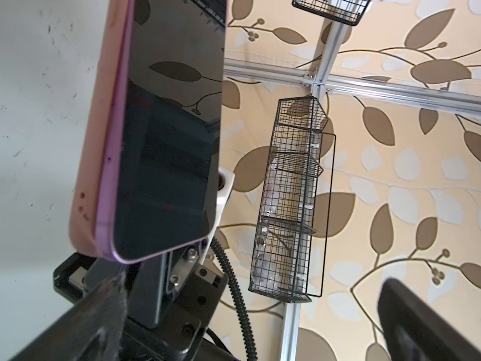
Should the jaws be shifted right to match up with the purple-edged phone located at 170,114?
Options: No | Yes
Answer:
No
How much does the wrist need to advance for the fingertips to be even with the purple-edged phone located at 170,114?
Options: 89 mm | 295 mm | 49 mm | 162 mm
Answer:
49 mm
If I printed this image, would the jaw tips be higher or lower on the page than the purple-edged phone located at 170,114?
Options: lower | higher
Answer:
lower
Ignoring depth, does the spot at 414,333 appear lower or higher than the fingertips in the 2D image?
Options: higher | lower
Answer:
lower
